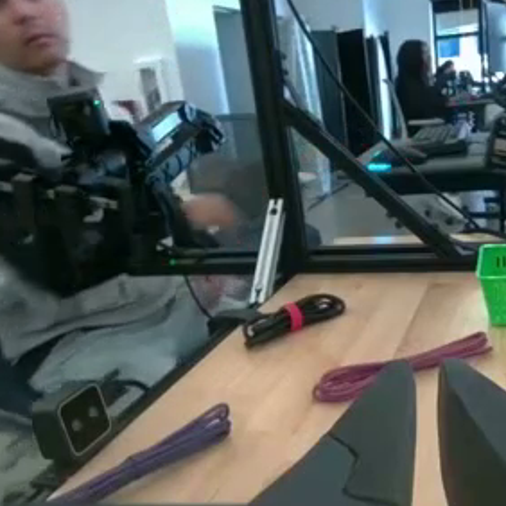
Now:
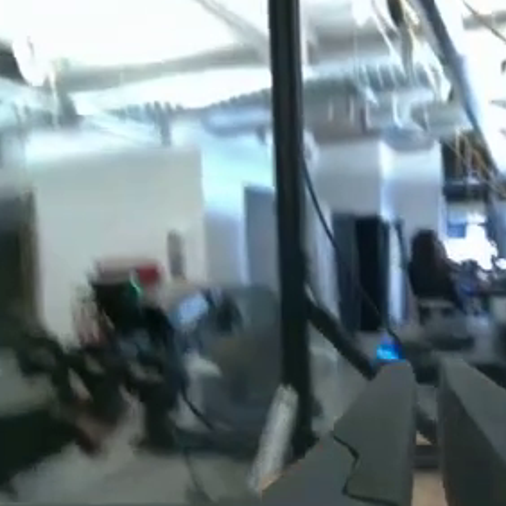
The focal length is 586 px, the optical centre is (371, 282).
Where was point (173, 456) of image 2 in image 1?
[172, 280]
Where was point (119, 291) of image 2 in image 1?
[79, 108]
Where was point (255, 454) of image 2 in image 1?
[254, 269]
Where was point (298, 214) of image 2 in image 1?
[265, 0]
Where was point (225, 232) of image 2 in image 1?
[199, 61]
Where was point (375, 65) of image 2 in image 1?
out of view
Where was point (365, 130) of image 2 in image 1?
out of view
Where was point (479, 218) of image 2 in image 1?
[471, 26]
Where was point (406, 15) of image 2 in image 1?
out of view
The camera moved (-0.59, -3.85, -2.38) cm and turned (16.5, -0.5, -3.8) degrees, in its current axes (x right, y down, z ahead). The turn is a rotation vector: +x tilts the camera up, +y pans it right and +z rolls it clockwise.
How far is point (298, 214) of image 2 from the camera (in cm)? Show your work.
Match in image 1: (265, 0)
Lens distortion: small
Without the rotation = (265, 0) rotated by (-16.5, 0.5, 3.8) degrees = (291, 182)
Disparity in y = 182 - 214 = -32 px
Pixels from centre = 182 - 282 = -100 px
Depth = (focal length * move down - pixels from centre * move ahead) / disparity = (586 * (-3.85) - (-100) * (-2.38)) / (-32) = (-2256.1 - 238) / (-32) = -2494.1 / (-32) = 77.9 cm
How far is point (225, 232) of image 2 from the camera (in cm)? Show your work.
Match in image 1: (199, 61)
Lens distortion: small
Without the rotation = (199, 61) rotated by (-16.5, 0.5, 3.8) degrees = (224, 230)
Disparity in y = 230 - 232 = -2 px, too small to triangulate
Depth by eye ~ 470.2 cm
